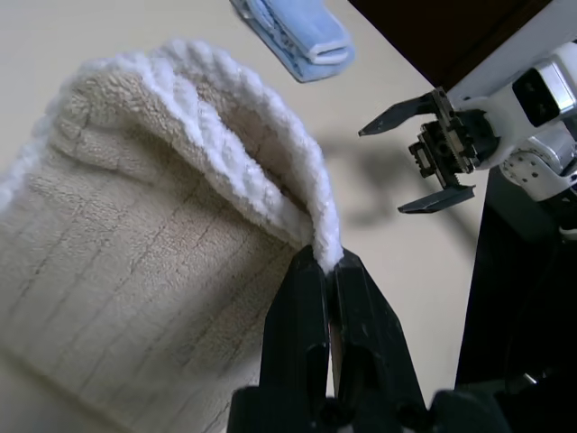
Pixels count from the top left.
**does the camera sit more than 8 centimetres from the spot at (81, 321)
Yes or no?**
yes

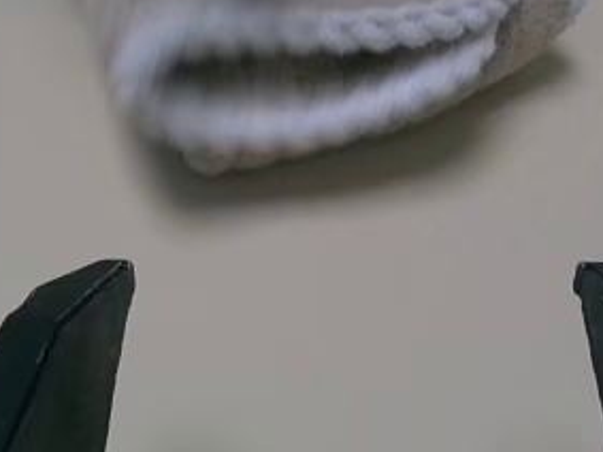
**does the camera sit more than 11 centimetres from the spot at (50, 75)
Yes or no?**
yes

